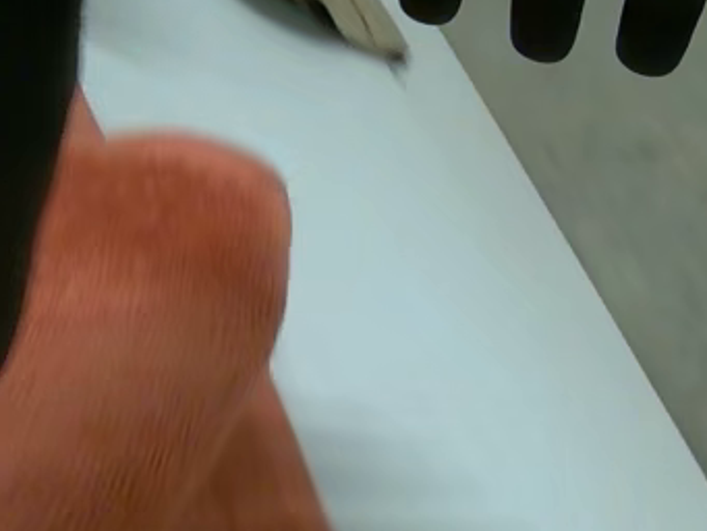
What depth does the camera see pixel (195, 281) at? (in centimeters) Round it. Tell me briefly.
The z-distance from the camera to pixel (195, 281) is 21 cm.

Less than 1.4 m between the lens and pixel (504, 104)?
yep

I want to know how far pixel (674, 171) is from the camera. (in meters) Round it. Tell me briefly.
From where the picture was taken, pixel (674, 171) is about 0.67 m away.

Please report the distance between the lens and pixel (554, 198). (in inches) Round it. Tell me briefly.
The range from the camera to pixel (554, 198) is 30 in.

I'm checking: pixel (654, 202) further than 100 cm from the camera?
nope

